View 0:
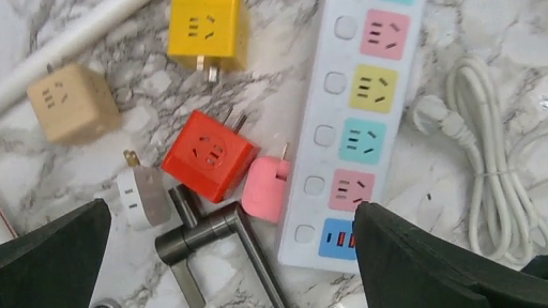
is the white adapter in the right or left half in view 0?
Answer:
Left.
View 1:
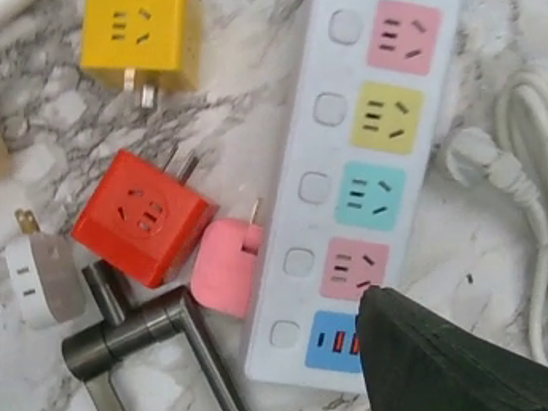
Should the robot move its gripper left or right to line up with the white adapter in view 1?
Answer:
Left.
